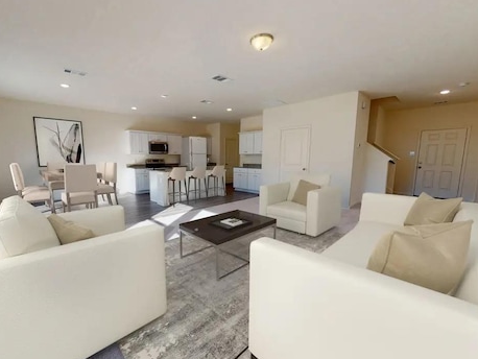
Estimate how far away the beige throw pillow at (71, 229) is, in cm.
140.7
